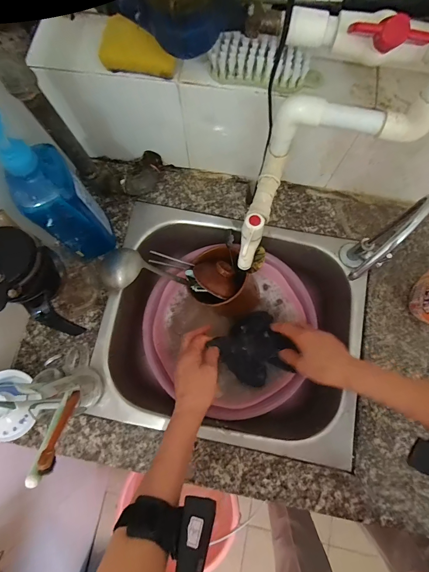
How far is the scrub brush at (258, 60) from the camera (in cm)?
37.3
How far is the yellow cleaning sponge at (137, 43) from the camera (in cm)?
37.9
